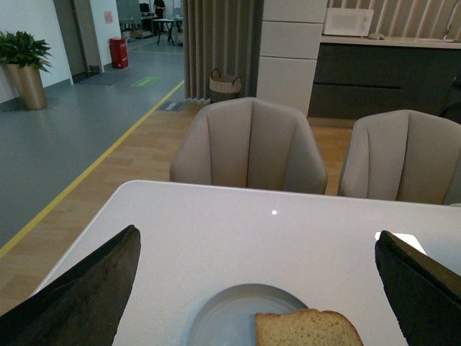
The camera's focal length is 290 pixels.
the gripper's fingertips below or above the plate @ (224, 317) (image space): above
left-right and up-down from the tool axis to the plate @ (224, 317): left: 2 centimetres / down: 34 centimetres
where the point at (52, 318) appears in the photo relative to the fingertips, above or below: below
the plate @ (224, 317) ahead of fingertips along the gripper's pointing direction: 20 centimetres
